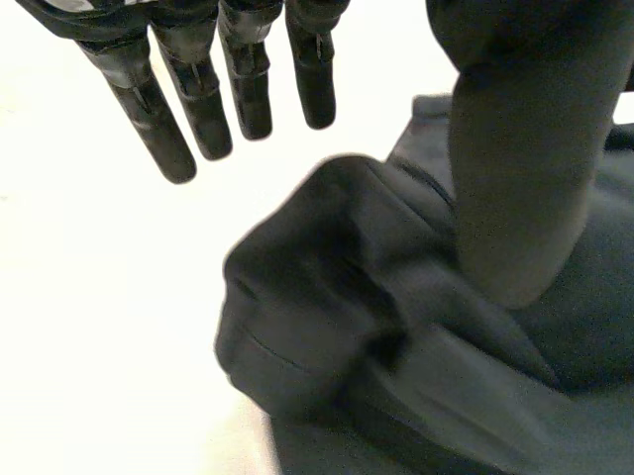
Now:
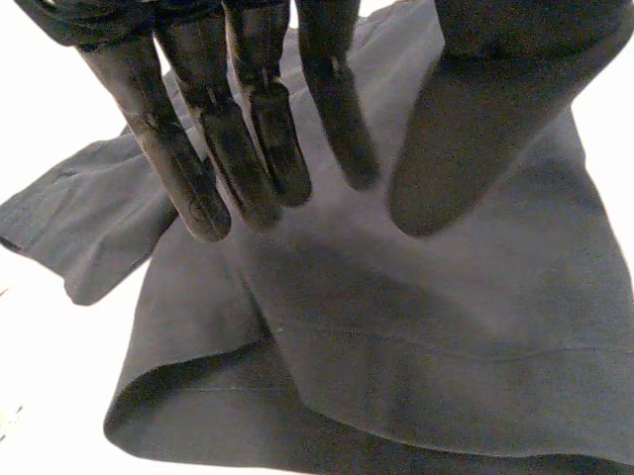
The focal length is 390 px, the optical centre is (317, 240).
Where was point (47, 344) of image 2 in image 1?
out of view
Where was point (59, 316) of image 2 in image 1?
out of view
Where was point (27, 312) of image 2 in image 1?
out of view
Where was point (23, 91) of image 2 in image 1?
[85, 168]
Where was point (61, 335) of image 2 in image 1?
out of view
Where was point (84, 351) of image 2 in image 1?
out of view
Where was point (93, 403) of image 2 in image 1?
out of view
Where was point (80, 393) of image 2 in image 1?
out of view
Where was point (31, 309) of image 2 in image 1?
out of view
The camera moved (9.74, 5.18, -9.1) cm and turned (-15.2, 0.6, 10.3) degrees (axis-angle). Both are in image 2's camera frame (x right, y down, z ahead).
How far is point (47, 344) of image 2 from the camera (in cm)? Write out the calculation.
Match in image 1: out of view, so can't triangulate
Depth by eye ≈ 27.2 cm
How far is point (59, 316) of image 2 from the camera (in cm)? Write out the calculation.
Match in image 1: out of view, so can't triangulate
Depth by eye ≈ 28.9 cm
